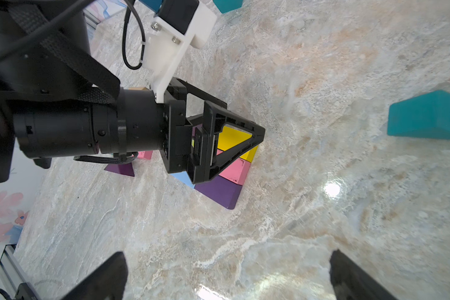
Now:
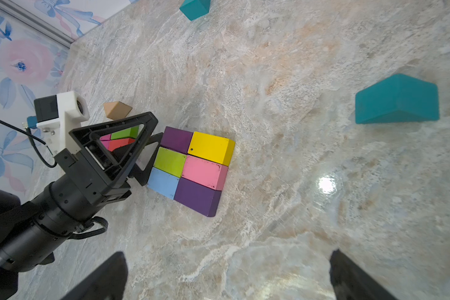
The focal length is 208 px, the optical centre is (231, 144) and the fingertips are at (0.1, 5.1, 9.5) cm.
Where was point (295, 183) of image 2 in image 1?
[318, 187]
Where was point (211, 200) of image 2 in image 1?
[232, 193]
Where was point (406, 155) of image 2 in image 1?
[437, 172]
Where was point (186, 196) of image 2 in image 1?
[207, 187]
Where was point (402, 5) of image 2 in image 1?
[449, 19]
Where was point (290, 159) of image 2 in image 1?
[315, 162]
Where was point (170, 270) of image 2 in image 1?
[185, 254]
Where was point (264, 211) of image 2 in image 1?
[284, 210]
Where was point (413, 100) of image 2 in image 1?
out of view
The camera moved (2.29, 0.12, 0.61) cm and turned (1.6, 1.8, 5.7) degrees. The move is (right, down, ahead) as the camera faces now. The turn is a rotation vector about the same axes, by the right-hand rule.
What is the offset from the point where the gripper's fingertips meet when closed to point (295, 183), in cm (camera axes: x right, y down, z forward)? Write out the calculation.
In image 1: (318, 187)
Lens distortion: small
Corrected for the turn = (318, 187) rotated by (-1.6, -1.8, -5.7) degrees = (315, 184)
Shift in x = 315 - 295 = 20 px
Pixels from centre = 315 - 231 = 84 px
Depth = (focal length × move right - pixels from centre × move ahead) / shift = (208 × 2.29 - 84 × 0.61) / 20 = (476.32 - 51.24) / 20 = 425.08 / 20 = 21.3 cm
Right of the camera ≈ 6.5 cm
Down from the camera ≈ 3.8 cm
Offset = (right, down, depth) - fingertips = (6.5, 3.8, 21.3) - (0.1, 5.1, 9.5) = (6.4, -1.3, 11.8) cm
If I closed now, would that point be between the fingertips? no
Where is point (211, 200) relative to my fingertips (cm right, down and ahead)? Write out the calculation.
In image 1: (232, 193)
Lens distortion: small
Corrected for the turn = (232, 193) rotated by (-1.6, -1.8, -5.7) degrees = (231, 199)
Shift in x = 231 - 211 = 20 px
Pixels from centre = 231 - 231 = 0 px
Depth = (focal length × move right - pixels from centre × move ahead) / shift = (208 × 2.29 - 0 × 0.61) / 20 = (476.32 - 0) / 20 = 476.32 / 20 = 23.8 cm
Right of the camera ≈ -2.3 cm
Down from the camera ≈ 6.0 cm
Offset = (right, down, depth) - fingertips = (-2.3, 6.0, 23.8) - (0.1, 5.1, 9.5) = (-2.4, 0.9, 14.3) cm
If I closed now, would that point be between the fingertips? no
